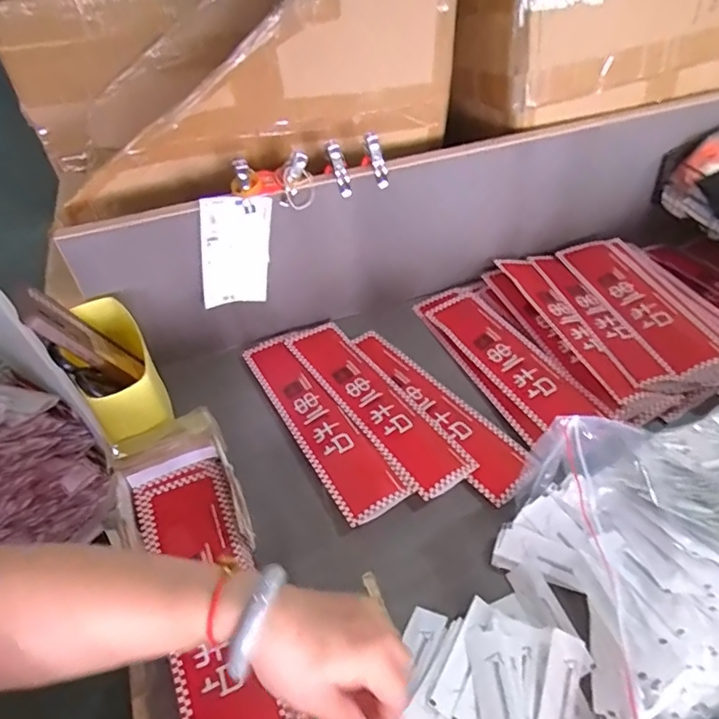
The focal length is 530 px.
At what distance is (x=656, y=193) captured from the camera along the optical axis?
78.7 centimetres

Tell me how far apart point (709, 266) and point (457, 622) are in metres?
0.621

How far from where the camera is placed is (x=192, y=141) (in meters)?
0.603

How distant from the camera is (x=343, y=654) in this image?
1.077 ft

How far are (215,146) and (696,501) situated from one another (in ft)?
1.977

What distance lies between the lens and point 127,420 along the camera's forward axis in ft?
1.666

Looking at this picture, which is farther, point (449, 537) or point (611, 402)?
point (611, 402)

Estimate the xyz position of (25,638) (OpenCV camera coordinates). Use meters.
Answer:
(-0.194, 0.162, 0.310)

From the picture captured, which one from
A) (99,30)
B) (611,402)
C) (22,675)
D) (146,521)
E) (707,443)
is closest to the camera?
(22,675)

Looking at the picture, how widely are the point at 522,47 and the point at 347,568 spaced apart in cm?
59.7

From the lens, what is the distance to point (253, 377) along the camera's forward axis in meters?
0.646

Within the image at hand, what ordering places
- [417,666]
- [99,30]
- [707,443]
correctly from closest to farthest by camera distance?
[417,666] < [707,443] < [99,30]

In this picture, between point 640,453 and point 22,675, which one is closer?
point 22,675

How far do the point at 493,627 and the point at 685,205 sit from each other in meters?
0.637

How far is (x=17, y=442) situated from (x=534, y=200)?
3.261 feet

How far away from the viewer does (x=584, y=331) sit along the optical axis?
63.5cm

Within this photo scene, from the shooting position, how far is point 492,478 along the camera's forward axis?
1.771 feet

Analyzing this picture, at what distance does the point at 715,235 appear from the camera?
28.33 inches

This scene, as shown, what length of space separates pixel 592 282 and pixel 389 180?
1.033ft

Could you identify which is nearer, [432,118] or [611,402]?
[611,402]

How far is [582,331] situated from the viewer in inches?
25.06

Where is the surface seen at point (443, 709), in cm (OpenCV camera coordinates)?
(6.2, 25.9, 39.4)

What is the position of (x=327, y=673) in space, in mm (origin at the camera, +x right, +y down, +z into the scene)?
(-19, 191, 324)
